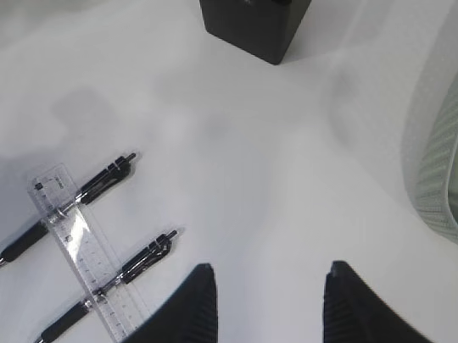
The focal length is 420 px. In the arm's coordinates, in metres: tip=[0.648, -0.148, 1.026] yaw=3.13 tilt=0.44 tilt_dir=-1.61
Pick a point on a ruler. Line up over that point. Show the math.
Ruler: pixel (53, 190)
Going straight down, the gripper lands at: (259, 220)
Gap right in the image ≈ -0.172 m
Gap up in the image ≈ 0.027 m
Image right, in the arm's axes = (cos(yaw), sin(yaw)) = (cos(3.13), sin(3.13)) = (-1.000, 0.012)
Image up, in the arm's axes = (-sin(yaw), cos(yaw)) = (-0.012, -1.000)
Move = gap right × image right + gap up × image up = -0.172 × (-1.000, 0.012) + 0.027 × (-0.012, -1.000) = (0.172, -0.029) m
New position = tip + move = (0.648, -0.148) + (0.172, -0.029) = (0.820, -0.177) m
Distance to move = √(0.172² + (-0.029)²) = 0.174 m
Lined up to begin with (within 0.02 m)? 0.174 ≥ 0.02, so no
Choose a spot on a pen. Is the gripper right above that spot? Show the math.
Pen: pixel (157, 250)
Going straight down, the gripper lands at: (259, 220)
Gap right in the image ≈ -0.084 m
Gap up in the image ≈ -0.023 m
Image right, in the arm's axes = (cos(yaw), sin(yaw)) = (cos(3.13), sin(3.13)) = (-1.000, 0.012)
Image up, in the arm's axes = (-sin(yaw), cos(yaw)) = (-0.012, -1.000)
Move = gap right × image right + gap up × image up = -0.084 × (-1.000, 0.012) + (-0.023) × (-0.012, -1.000) = (0.084, 0.022) m
New position = tip + move = (0.648, -0.148) + (0.084, 0.022) = (0.732, -0.126) m
Distance to move = √(0.084² + 0.022²) = 0.087 m
Lined up (within 0.02 m)? 0.087 ≥ 0.02, so no
